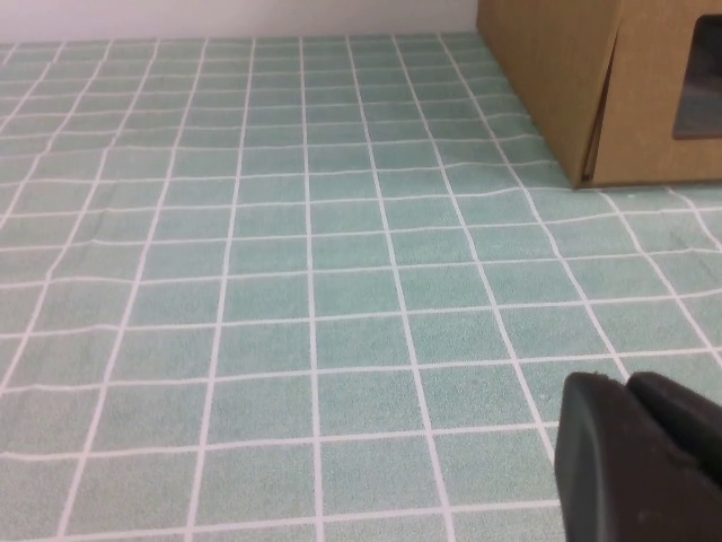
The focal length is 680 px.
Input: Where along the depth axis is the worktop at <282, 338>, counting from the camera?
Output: 35.8 centimeters
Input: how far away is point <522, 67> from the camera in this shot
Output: 58.7 centimeters
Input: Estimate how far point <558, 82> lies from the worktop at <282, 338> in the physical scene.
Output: 29.1 centimeters
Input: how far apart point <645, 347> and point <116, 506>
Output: 25.8 centimeters
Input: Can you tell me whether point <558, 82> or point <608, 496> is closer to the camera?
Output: point <608, 496>
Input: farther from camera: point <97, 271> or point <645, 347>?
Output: point <97, 271>
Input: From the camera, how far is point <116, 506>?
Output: 27.9 centimeters
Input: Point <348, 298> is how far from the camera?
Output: 38.4 centimeters
